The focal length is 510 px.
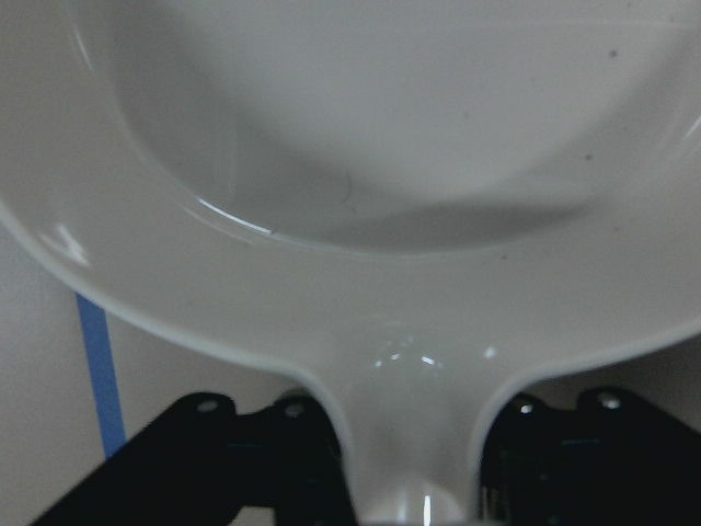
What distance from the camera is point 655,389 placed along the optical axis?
0.18m

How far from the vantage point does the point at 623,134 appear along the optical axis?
155 millimetres

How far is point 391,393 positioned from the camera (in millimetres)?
124

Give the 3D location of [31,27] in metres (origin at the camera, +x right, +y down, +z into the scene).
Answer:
(-0.093, -0.066, 0.144)

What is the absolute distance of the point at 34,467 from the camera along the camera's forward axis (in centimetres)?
20.1

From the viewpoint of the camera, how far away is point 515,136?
0.16 m

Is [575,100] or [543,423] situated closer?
[543,423]

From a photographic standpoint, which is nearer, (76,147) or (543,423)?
(543,423)

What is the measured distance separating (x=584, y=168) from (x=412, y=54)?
63 millimetres

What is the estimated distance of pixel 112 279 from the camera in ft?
0.48

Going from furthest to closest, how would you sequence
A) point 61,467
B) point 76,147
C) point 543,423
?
point 61,467, point 76,147, point 543,423

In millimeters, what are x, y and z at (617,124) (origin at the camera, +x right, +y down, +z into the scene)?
(78, -41, 154)

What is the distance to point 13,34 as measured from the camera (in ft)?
0.46

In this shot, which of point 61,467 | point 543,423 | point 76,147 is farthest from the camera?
point 61,467

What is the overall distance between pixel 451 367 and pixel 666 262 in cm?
7.2

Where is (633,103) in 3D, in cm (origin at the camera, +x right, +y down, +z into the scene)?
(8.2, -4.7, 15.3)

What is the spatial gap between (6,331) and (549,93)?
0.20m

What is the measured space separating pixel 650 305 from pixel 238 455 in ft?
0.38

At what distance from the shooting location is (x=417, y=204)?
162 millimetres

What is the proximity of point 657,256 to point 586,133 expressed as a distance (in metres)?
0.04

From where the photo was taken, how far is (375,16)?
0.495ft

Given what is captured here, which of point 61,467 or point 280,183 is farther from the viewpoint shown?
point 61,467

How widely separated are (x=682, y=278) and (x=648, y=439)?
0.07 m
